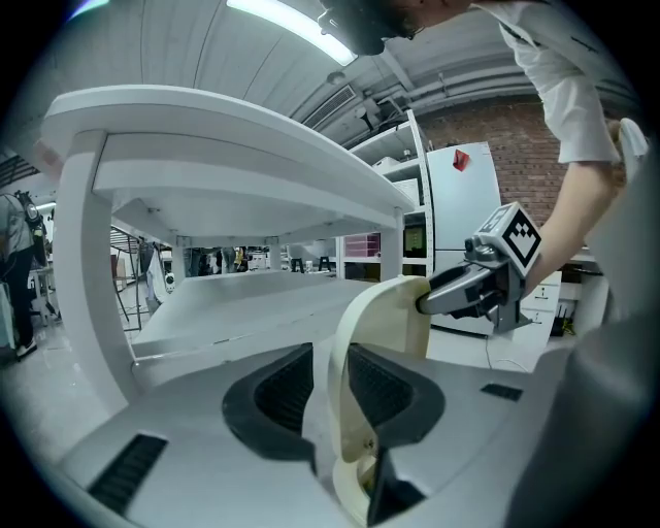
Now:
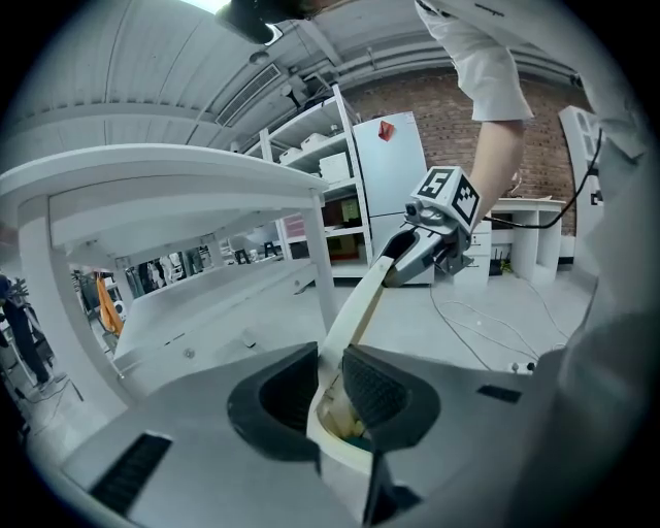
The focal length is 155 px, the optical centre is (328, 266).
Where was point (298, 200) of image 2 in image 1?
[380, 216]
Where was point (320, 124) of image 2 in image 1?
[392, 148]
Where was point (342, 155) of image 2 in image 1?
[414, 181]
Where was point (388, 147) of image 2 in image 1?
[461, 178]
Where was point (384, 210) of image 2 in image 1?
[451, 245]
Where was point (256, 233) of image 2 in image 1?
[315, 246]
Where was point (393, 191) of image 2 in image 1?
[462, 225]
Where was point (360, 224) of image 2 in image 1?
[424, 255]
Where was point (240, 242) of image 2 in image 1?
[298, 251]
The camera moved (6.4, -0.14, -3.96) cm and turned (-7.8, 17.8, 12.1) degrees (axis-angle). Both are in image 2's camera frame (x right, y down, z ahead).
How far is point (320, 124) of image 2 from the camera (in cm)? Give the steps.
Same point in image 1: (392, 148)
Lens distortion: too large to triangulate
Depth ≈ 141.1 cm
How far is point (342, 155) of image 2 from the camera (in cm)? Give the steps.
Same point in image 1: (414, 181)
Lens distortion: too large to triangulate
Depth ≈ 123.7 cm
